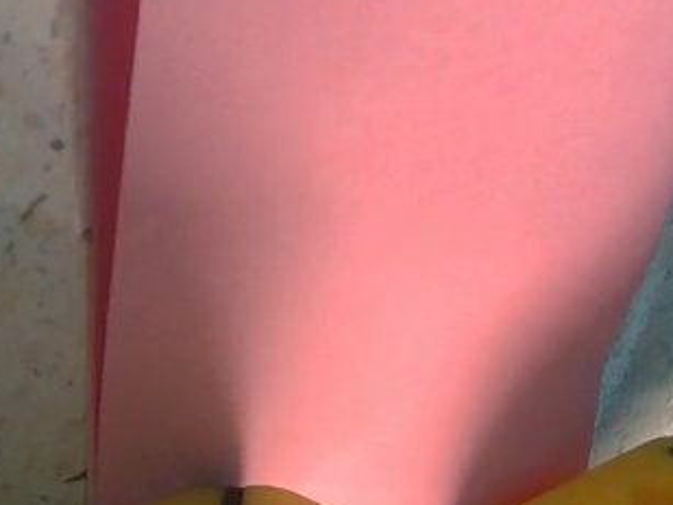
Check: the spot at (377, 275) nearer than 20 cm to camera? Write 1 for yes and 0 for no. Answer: 1
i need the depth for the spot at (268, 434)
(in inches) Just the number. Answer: 3.6
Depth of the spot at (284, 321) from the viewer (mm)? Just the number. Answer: 86
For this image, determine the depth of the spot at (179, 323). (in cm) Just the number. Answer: 7.6
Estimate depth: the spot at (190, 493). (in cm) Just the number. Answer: 8.6
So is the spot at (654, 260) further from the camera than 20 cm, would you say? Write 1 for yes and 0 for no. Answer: 0
